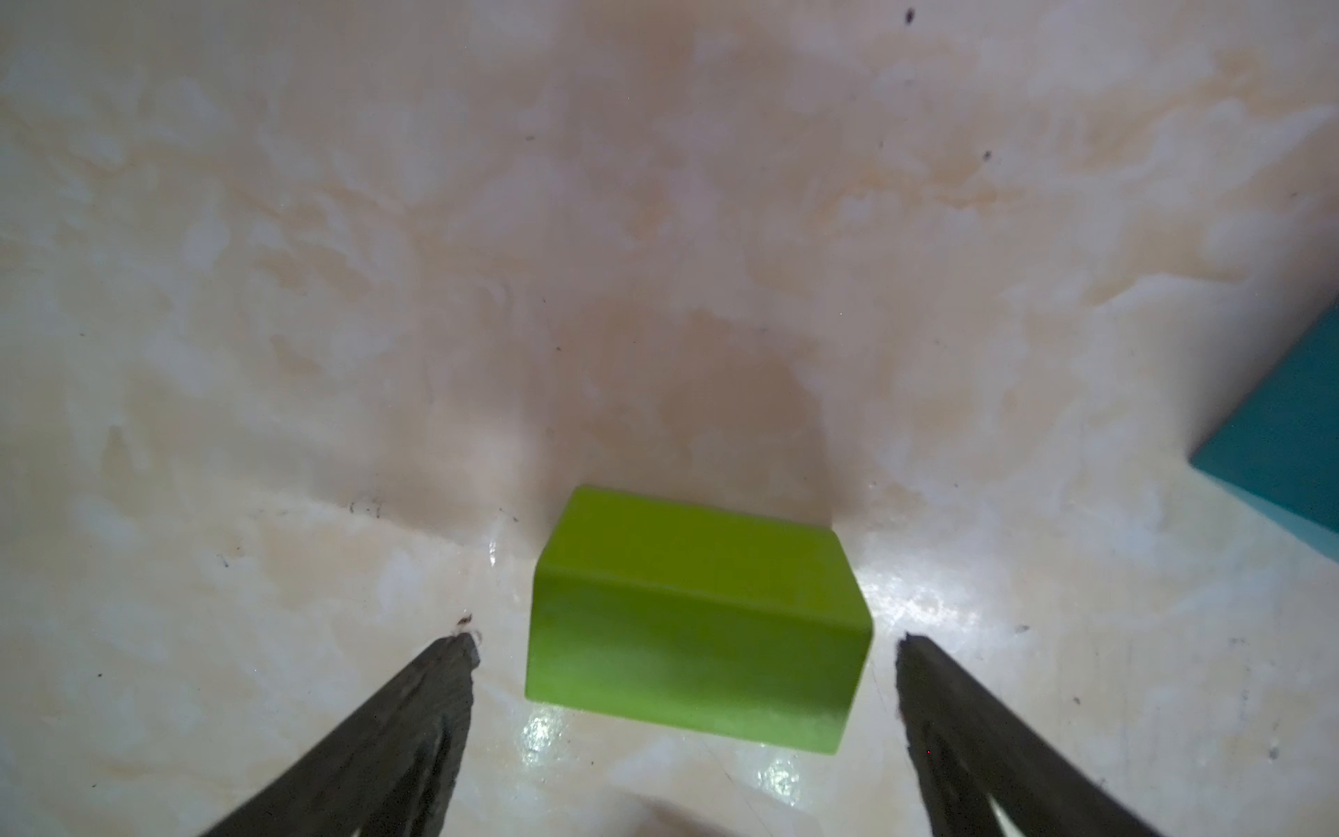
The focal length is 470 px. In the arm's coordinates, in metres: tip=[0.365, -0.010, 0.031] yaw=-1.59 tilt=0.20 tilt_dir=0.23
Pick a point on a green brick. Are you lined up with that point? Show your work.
Green brick: pixel (699, 614)
Where the gripper would land: (673, 665)
Offset right in the image ≈ 0.005 m
Offset up in the image ≈ 0.019 m
Image right, in the arm's axes = (cos(yaw), sin(yaw)) = (cos(-1.59), sin(-1.59)) = (-0.019, -1.000)
Image up, in the arm's axes = (-sin(yaw), cos(yaw)) = (1.000, -0.019)
Move = offset right * image right + offset up * image up = 0.005 * (-0.019, -1.000) + 0.019 * (1.000, -0.019) = (0.019, -0.005) m
Goal = tip + move = (0.365, -0.010) + (0.019, -0.005) = (0.384, -0.015) m
Distance to move = sqrt(0.019^2 + (-0.005)^2) = 0.01965 m
Lined up (within 0.02 m)? 0.01965 < 0.02, so yes
